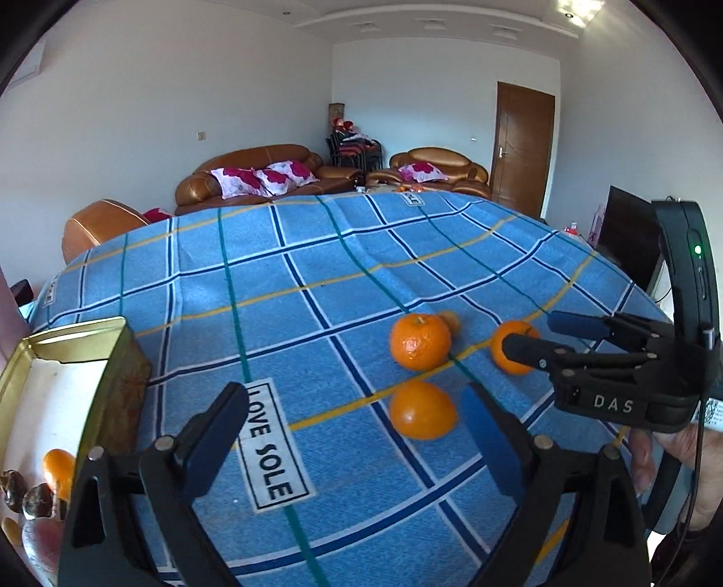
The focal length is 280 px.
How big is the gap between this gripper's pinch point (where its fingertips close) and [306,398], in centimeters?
6.7

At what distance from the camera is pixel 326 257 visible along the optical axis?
34.6 cm

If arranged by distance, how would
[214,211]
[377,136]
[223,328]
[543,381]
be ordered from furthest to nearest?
[377,136]
[214,211]
[223,328]
[543,381]

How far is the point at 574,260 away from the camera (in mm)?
295

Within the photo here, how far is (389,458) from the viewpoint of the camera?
147 mm

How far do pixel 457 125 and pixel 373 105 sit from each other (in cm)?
131.1

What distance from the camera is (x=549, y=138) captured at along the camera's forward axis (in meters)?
2.647

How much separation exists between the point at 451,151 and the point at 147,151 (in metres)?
3.630

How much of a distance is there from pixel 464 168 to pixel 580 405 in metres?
3.801

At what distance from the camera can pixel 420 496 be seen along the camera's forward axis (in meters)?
0.125

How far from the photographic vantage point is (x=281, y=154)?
9.180 feet

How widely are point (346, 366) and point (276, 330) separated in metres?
0.076

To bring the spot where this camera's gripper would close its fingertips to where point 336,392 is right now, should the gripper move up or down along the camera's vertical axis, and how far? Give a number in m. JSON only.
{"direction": "down", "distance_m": 0.024}

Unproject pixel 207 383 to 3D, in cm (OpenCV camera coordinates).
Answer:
(-11.3, 5.8, 18.7)

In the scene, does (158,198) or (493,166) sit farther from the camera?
(493,166)

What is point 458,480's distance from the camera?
0.131m

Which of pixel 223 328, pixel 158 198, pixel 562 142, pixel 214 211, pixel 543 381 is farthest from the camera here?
pixel 562 142

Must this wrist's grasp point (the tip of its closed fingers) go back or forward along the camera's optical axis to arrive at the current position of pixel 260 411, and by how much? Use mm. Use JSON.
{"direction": "forward", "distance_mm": 41}

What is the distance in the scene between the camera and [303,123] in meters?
3.229

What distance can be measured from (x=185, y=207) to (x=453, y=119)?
360.8cm

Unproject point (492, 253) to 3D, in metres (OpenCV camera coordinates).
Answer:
(0.201, -0.080, 0.358)

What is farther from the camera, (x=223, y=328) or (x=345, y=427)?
(x=223, y=328)

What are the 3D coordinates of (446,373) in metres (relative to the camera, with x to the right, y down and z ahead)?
(0.072, 0.050, 0.202)

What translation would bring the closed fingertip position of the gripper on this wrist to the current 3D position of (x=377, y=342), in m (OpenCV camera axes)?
(0.020, -0.006, 0.101)

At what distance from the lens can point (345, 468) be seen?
141mm

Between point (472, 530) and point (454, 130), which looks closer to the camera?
point (472, 530)

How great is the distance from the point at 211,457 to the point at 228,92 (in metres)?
3.353
